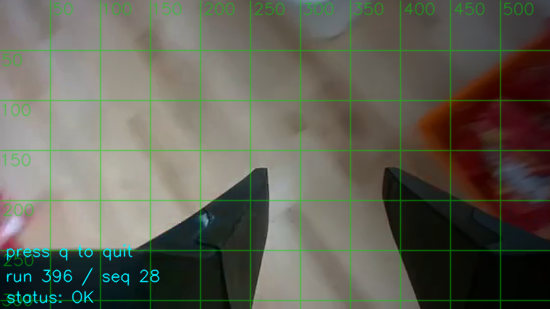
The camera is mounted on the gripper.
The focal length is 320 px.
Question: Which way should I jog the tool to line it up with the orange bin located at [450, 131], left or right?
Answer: That's right.

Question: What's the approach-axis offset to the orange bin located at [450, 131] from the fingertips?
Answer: 10.3 cm ahead.

